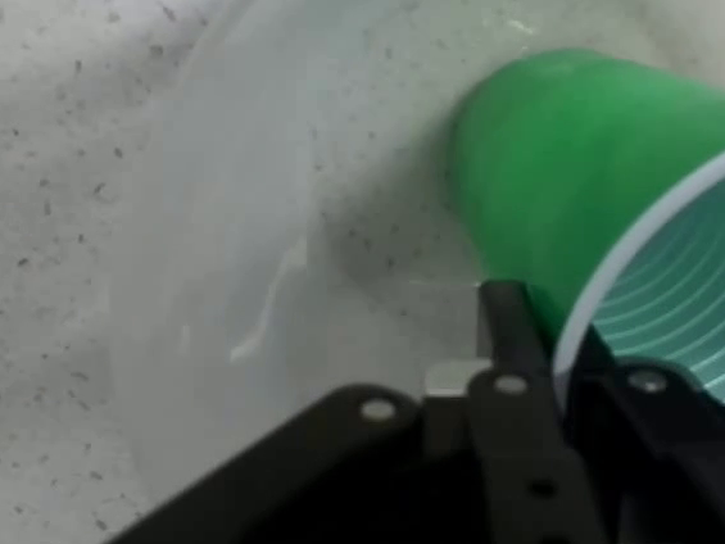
the spot at pixel (520, 167) minus the spot at pixel (516, 344) depth ... 4.1 cm
which farther the green cup at (603, 145) vs the spot at pixel (461, 89) ... The spot at pixel (461, 89)
sensor-to-spot at pixel (105, 326) distance ... 26.2 cm
estimated depth of the spot at pixel (87, 534) ... 29.7 cm
